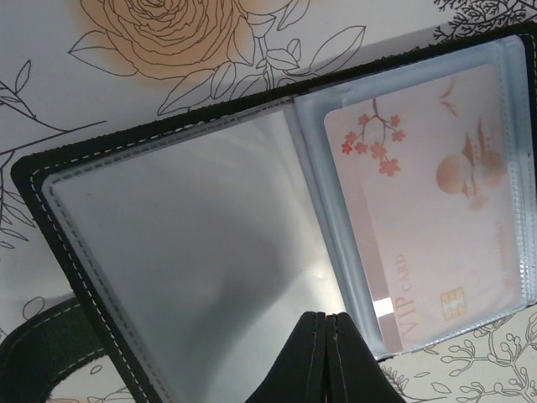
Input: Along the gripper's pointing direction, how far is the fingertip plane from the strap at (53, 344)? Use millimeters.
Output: 7
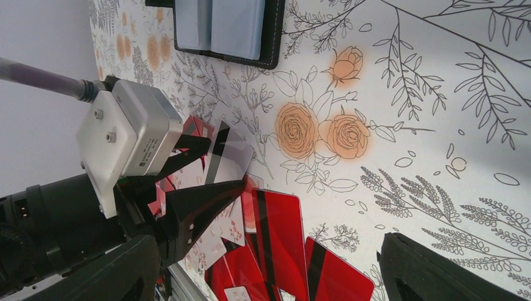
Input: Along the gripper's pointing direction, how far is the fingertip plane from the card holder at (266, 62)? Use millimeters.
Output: 124
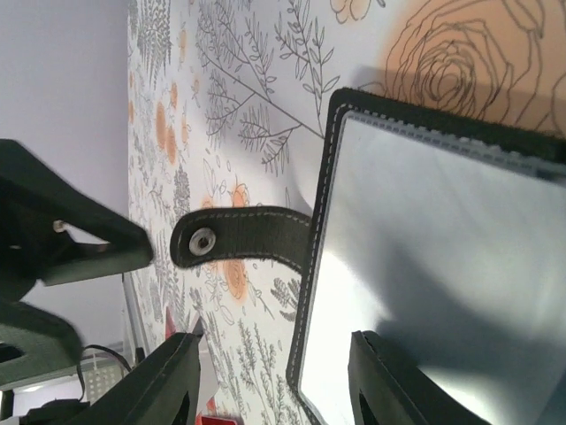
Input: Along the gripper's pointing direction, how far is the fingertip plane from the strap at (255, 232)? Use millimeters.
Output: 43
